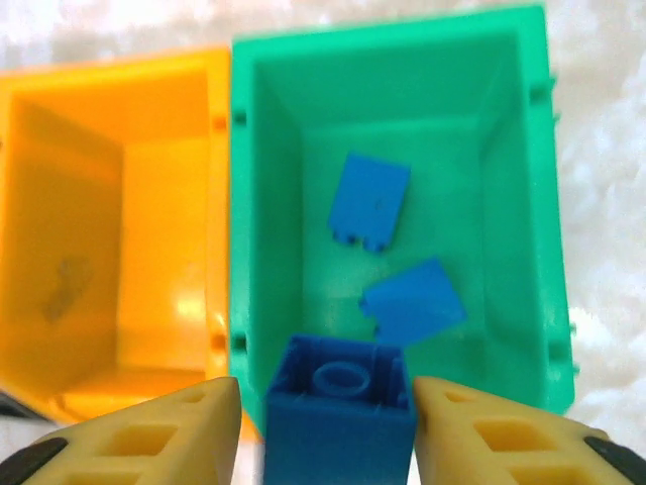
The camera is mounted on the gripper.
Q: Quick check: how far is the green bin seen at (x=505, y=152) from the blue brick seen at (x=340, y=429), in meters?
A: 0.13
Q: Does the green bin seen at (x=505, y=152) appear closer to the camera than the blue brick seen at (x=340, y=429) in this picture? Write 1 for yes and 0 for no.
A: 0
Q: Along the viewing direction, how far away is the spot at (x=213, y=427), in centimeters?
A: 7
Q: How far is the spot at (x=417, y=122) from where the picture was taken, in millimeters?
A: 221
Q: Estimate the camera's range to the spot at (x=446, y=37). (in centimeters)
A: 15
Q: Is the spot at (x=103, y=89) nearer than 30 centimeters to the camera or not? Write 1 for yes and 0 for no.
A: 1
